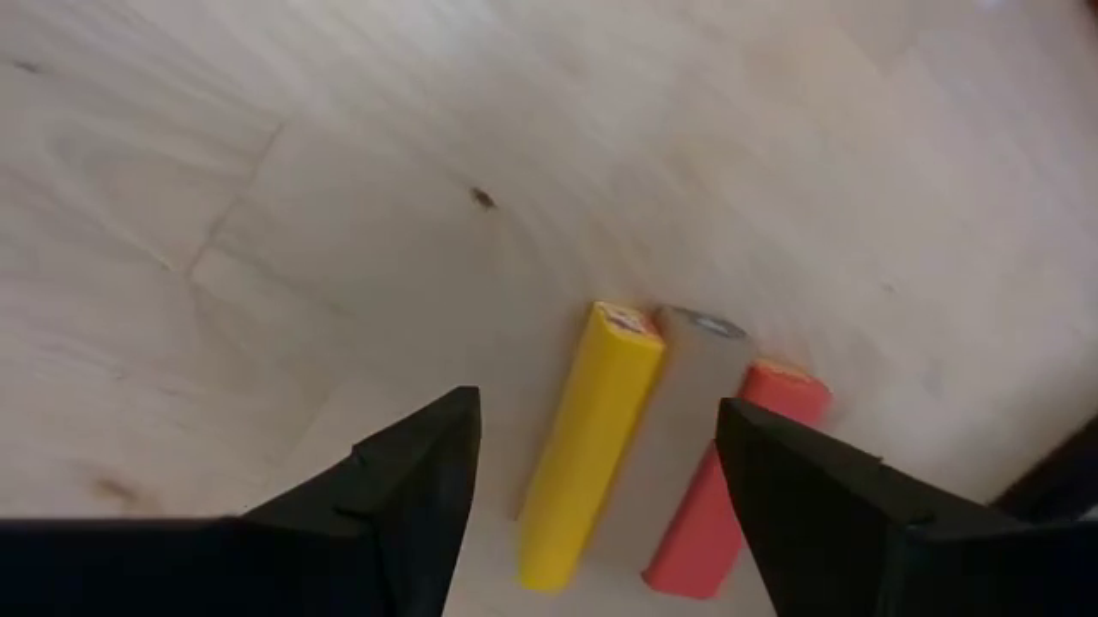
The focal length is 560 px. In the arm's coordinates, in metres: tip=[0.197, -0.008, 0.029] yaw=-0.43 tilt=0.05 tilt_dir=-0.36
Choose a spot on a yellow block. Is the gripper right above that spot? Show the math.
Yellow block: pixel (615, 362)
Going straight down, the gripper lands at: (593, 362)
Error right in the picture ≈ 0.005 m
Error up in the picture ≈ 0.001 m
Picture right, in the arm's axes = (cos(yaw), sin(yaw)) = (cos(-0.43), sin(-0.43)) = (0.909, -0.417)
Picture up, in the arm's axes = (-sin(yaw), cos(yaw)) = (0.417, 0.909)
Move = error right × picture right + error up × picture up = 0.005 × (0.909, -0.417) + 0.001 × (0.417, 0.909) = (0.005, -0.001) m
Goal = tip + move = (0.197, -0.008) + (0.005, -0.001) = (0.202, -0.009) m
Length of the move = √(0.005² + (-0.001)²) = 0.005 m
Lined up (within 0.02 m)? 0.005 < 0.02, so yes
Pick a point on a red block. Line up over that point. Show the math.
Red block: pixel (704, 539)
Going straight down, the gripper lands at: (593, 362)
Error right in the picture ≈ 0.033 m
Error up in the picture ≈ -0.055 m
Picture right, in the arm's axes = (cos(yaw), sin(yaw)) = (cos(-0.43), sin(-0.43)) = (0.909, -0.417)
Picture up, in the arm's axes = (-sin(yaw), cos(yaw)) = (0.417, 0.909)
Move = error right × picture right + error up × picture up = 0.033 × (0.909, -0.417) + (-0.055) × (0.417, 0.909) = (0.007, -0.064) m
Goal = tip + move = (0.197, -0.008) + (0.007, -0.064) = (0.204, -0.072) m
Length of the move = √(0.007² + (-0.064)²) = 0.064 m
Already lined up (within 0.02 m)? 0.064 ≥ 0.02, so no
